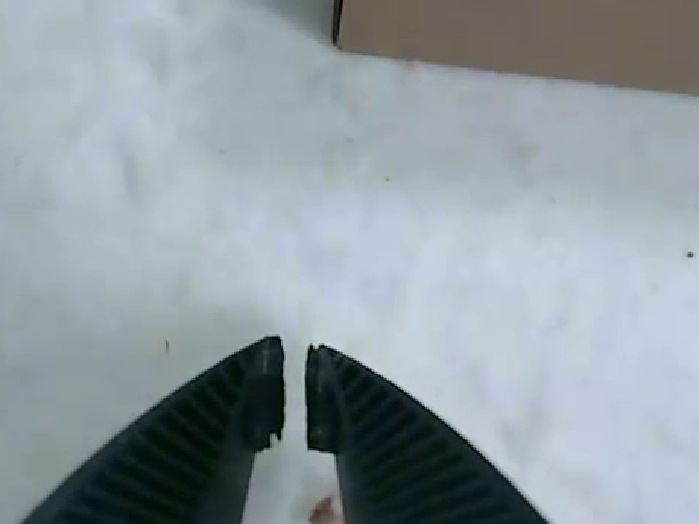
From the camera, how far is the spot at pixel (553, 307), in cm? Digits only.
18.3
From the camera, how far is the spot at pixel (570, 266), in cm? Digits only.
18.5
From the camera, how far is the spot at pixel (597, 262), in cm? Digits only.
18.6
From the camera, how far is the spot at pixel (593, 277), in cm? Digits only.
18.5
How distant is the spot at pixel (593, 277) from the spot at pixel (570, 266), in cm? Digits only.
0.7
